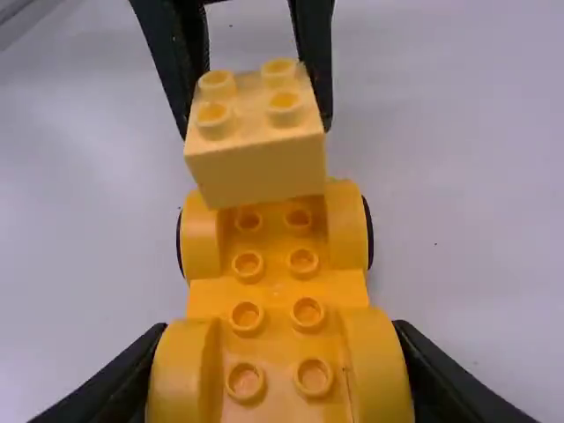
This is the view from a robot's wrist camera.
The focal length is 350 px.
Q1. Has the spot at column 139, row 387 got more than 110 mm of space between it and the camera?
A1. no

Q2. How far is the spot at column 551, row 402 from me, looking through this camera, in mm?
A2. The camera sees the spot at column 551, row 402 at a depth of 90 mm.

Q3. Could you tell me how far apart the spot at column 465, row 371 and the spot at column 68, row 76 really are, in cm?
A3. distance from the spot at column 465, row 371 to the spot at column 68, row 76 is roughly 33.1 cm

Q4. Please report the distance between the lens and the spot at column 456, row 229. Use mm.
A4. Relative to the camera, the spot at column 456, row 229 sits at a depth of 129 mm.

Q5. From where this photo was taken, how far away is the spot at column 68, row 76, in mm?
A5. Looking through the camera, the spot at column 68, row 76 is about 278 mm away.

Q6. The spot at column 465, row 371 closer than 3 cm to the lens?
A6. no

